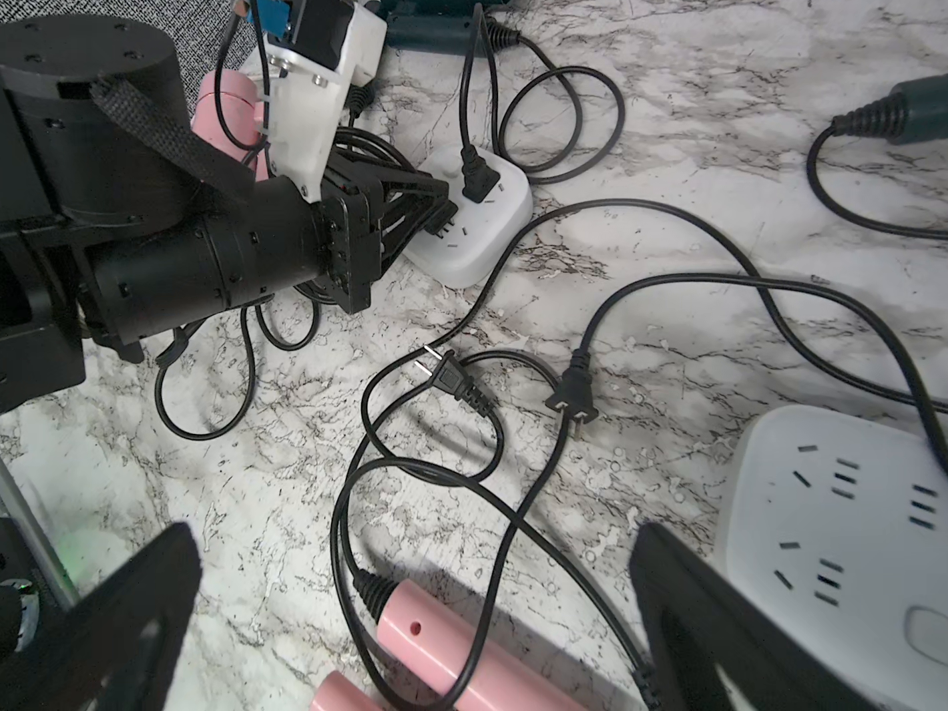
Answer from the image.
If you ran a tape measure from the lens to each object, which of the white power strip near x=854, y=547 or the black plug near x=481, y=176 would give the larger reading?
Answer:
the black plug
An arrow drawn on the photo from the black plug near x=481, y=176 to the white power strip near x=854, y=547 points which way horizontally, right or left?
Answer:
right
Suppose a check flags an error unless the black plug near x=481, y=176 sits left of the gripper from the camera's view. Would the check pass?
Answer:
no
